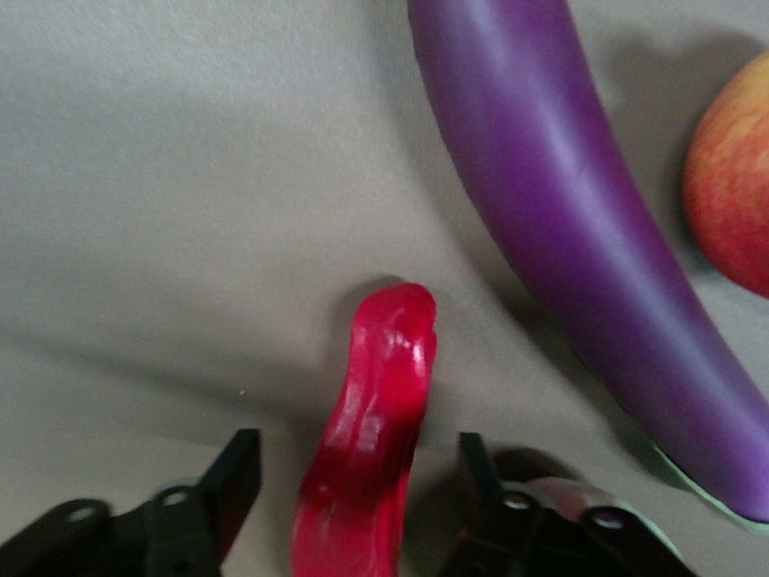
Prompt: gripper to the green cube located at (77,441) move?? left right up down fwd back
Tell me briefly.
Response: I can't answer that: there isn't a green cube in the photo.

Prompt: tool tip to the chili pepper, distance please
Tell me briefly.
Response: 29 millimeters from the fingertips.

